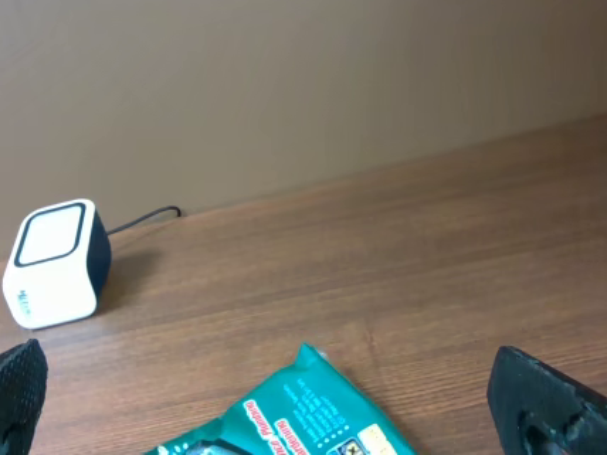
Question: can u tell if the package is left or right of gripper
Answer: It's right for the package.

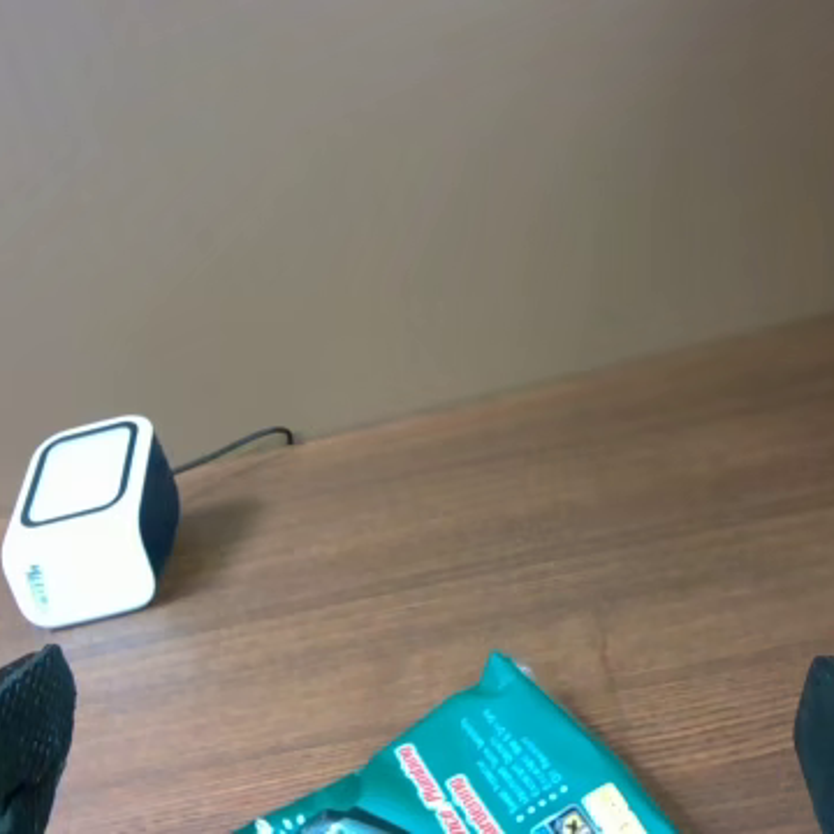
Question: can u tell if the package is left or right of gripper
Answer: It's right for the package.

